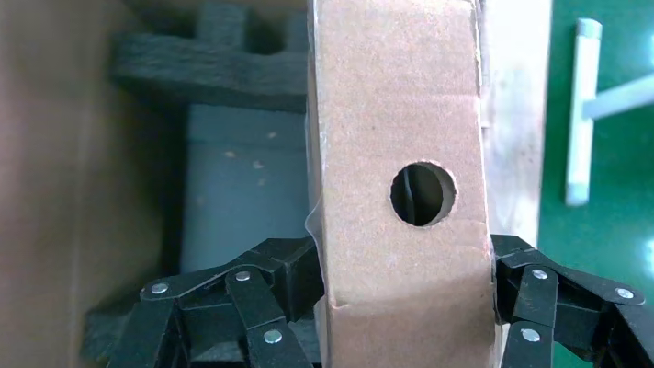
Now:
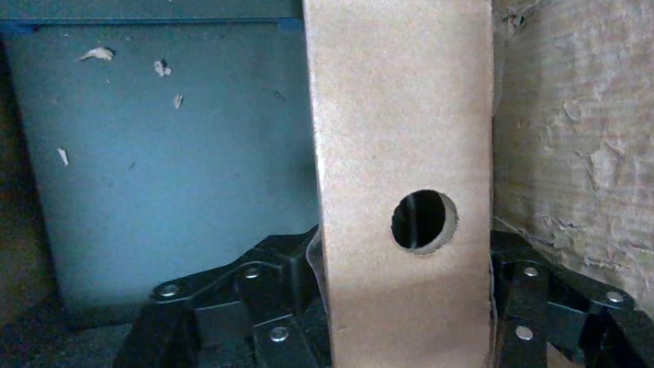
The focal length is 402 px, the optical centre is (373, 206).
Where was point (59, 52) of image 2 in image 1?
[211, 151]
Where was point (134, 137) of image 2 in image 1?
[235, 196]
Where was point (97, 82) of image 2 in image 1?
[225, 167]
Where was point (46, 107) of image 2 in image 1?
[198, 176]
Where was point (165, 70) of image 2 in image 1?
[259, 166]
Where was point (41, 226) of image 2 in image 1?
[176, 235]
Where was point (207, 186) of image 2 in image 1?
[266, 228]
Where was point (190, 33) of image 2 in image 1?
[275, 150]
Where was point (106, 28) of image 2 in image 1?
[235, 143]
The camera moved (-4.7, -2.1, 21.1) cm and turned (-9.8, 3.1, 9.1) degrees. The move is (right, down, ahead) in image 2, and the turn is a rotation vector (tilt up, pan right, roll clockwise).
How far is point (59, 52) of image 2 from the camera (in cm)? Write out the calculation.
In image 1: (211, 151)
Lens distortion: small
With the camera's turn undone = (211, 151) rotated by (9.8, -3.1, -9.1) degrees = (166, 107)
Parallax in x = 166 - 59 = 107 px
Pixels from centre = 166 - 373 = -207 px
Depth = (focal length · move right - pixels from centre · move ahead) / parallax = (402 · (-4.7) - (-207) · 21.1) / 107 = (-1889.4 - (-4367.7)) / 107 = 2478.3 / 107 = 23.2 cm
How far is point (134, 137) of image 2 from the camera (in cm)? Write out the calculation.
In image 1: (235, 196)
Lens distortion: small
With the camera's turn undone = (235, 196) rotated by (9.8, -3.1, -9.1) degrees = (203, 150)
Parallax in x = 203 - 134 = 69 px
Pixels from centre = 203 - 373 = -170 px
Depth = (focal length · move right - pixels from centre · move ahead) / parallax = (402 · (-4.7) - (-170) · 21.1) / 69 = (-1889.4 - (-3587)) / 69 = 1697.6 / 69 = 24.6 cm
